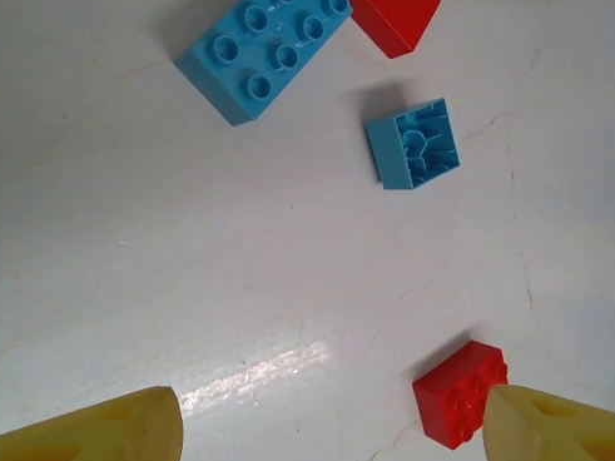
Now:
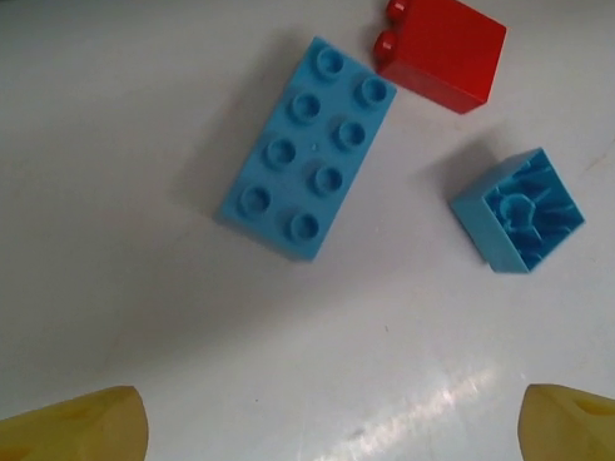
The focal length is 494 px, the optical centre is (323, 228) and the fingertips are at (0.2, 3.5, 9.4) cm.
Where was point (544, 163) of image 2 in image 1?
[442, 111]
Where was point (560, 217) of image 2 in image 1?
[442, 158]
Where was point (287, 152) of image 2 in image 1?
[259, 21]
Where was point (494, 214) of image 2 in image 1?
[399, 135]
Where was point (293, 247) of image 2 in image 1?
[244, 101]
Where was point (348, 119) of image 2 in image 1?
[313, 15]
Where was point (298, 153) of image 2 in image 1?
[268, 26]
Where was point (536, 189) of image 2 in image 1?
[430, 132]
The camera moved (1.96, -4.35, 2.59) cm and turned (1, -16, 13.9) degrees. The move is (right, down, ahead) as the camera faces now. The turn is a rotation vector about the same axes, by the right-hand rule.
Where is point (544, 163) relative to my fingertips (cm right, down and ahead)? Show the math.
Same point in image 1: (442, 111)
Lens distortion: small
With the camera's turn undone = (442, 111) rotated by (-1, 16, -13.9) degrees = (565, 63)
Shift in y = 63 − 163 = -100 px
Pixels from centre = 63 − 228 = -165 px
Depth = (focal length × move down − pixels from centre × move ahead) / shift = (494 × (-4.35) − (-165) × 2.59) / (-100) = (-2148.9 − (-427.35)) / (-100) = -1721.55 / (-100) = 17.2 cm
Right of the camera = (x − centre x) × depth / focal length = (544 − 323) × 17.2 / 494 = 7.7 cm
Down from the camera = (y − centre y) × depth / focal length = (163 − 228) × 17.2 / 494 = -2.3 cm
From the fingertips = (right, down, depth) − fingertips = (7.7, -2.3, 17.2) − (0.2, 3.5, 9.4) = (7.5, -5.8, 7.8) cm
Is that point where the fingertips would close? no
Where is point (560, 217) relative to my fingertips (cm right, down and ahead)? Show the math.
Same point in image 1: (442, 158)
Lens distortion: small
With the camera's turn undone = (442, 158) rotated by (-1, 16, -13.9) degrees = (578, 112)
Shift in y = 112 − 217 = -105 px
Pixels from centre = 112 − 228 = -116 px
Depth = (focal length × move down − pixels from centre × move ahead) / shift = (494 × (-4.35) − (-116) × 2.59) / (-105) = (-2148.9 − (-300.44)) / (-105) = -1848.46 / (-105) = 17.6 cm
Right of the camera = (x − centre x) × depth / focal length = (560 − 323) × 17.6 / 494 = 8.4 cm
Down from the camera = (y − centre y) × depth / focal length = (217 − 228) × 17.6 / 494 = -0.4 cm
From the fingertips = (right, down, depth) − fingertips = (8.4, -0.4, 17.6) − (0.2, 3.5, 9.4) = (8.2, -3.9, 8.2) cm
Is that point where the fingertips would close? no
